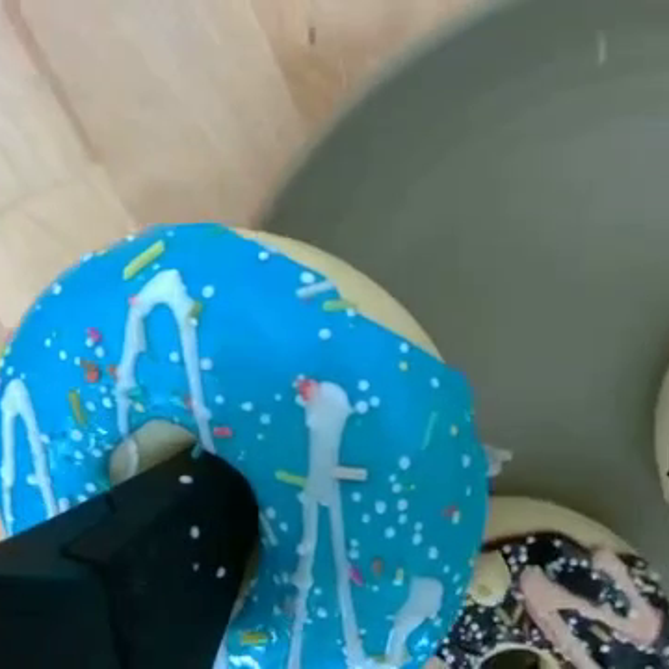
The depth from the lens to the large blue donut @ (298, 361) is 7.7 centimetres.
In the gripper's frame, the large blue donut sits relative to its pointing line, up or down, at 2.6 centimetres up.
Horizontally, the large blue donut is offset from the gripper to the left.
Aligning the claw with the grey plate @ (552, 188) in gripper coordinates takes 1.6 centimetres to the right and 4.2 centimetres up.
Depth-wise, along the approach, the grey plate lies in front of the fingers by 2.2 centimetres.
